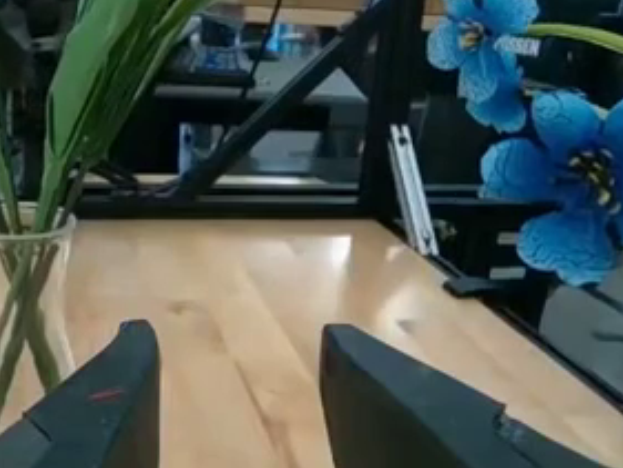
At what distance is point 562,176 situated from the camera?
212 mm

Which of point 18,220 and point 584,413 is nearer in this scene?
point 18,220

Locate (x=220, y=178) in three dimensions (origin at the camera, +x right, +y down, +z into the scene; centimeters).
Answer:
(-11.1, -6.7, 86.2)

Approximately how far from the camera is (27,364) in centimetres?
30.9

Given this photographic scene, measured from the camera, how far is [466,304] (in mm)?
643

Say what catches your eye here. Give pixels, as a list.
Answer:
- clear glass vase (18,316)

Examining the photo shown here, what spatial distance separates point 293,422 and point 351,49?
1.598ft

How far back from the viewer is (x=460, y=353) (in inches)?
21.74

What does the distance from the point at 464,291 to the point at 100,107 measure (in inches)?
17.95

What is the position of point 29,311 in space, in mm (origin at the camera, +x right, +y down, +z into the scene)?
(-123, 34, 299)

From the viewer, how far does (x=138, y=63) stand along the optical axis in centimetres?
27.6

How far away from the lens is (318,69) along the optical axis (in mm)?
785

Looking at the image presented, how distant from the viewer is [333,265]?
0.69 metres

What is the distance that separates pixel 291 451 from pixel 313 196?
0.49 meters

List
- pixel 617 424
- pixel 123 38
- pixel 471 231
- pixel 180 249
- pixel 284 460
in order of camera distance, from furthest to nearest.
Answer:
pixel 471 231, pixel 180 249, pixel 617 424, pixel 284 460, pixel 123 38

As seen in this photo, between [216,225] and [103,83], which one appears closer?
[103,83]

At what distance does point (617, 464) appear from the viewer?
1.461ft
